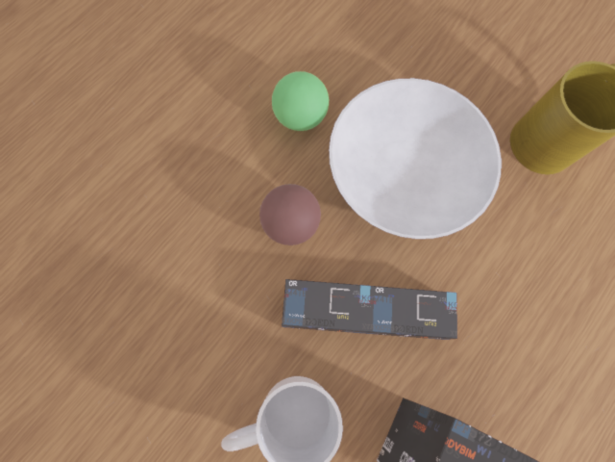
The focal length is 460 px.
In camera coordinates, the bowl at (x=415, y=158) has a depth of 553 millimeters.
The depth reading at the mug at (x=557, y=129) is 480 millimeters.
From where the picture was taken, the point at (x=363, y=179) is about 541 millimeters away.
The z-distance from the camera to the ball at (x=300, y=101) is 502 millimeters.
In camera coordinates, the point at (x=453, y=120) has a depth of 546 millimeters.
